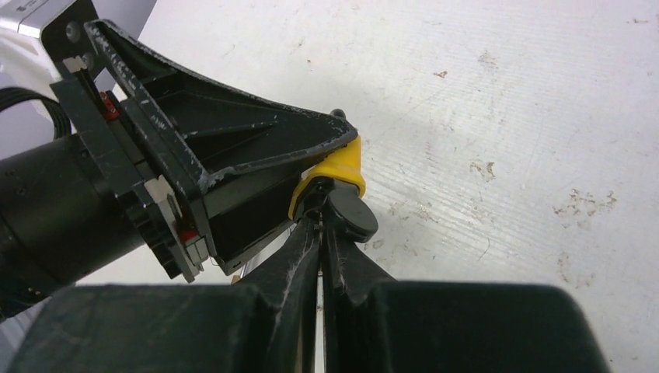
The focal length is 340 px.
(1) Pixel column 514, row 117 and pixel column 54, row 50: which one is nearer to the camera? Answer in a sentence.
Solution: Pixel column 54, row 50 is nearer.
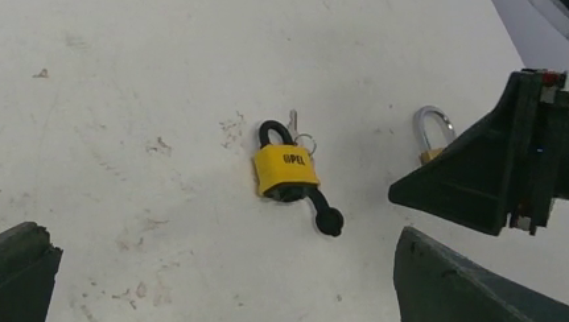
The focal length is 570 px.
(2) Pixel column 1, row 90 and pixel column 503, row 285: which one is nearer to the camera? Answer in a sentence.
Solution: Pixel column 503, row 285 is nearer.
